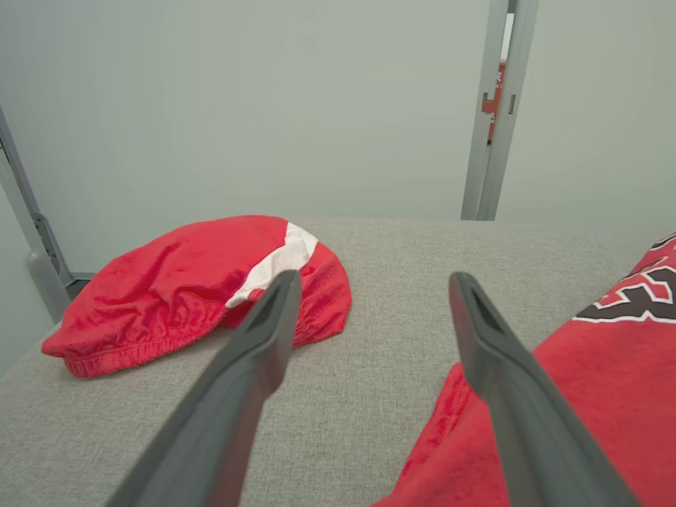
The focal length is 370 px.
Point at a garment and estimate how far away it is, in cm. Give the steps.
Position in the image: (181, 287)
Opposite edges: (65, 311), (343, 269)
Apparent size = sqrt((343 - 65)^2 + (311 - 269)^2) = 281 px
Physical size ≈ 21.8 cm
Depth = focal length * physical size / apparent size = 370 * 21.8 / 281 = 28.7 cm
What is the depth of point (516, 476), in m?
0.065
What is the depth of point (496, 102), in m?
0.698
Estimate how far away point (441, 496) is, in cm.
16.7
